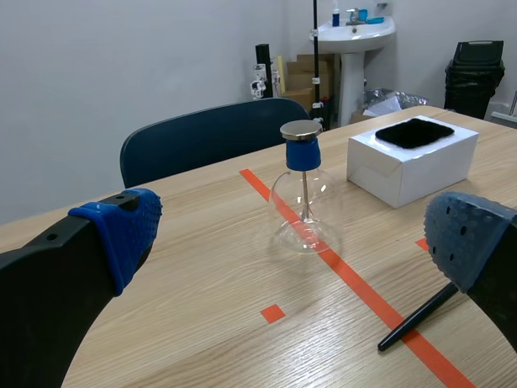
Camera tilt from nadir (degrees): 59°
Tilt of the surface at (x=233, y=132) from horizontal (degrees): 57°
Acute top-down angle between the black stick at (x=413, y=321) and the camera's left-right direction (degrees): 32°
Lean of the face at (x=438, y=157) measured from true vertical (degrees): 1°
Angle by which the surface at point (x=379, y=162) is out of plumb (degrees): 0°
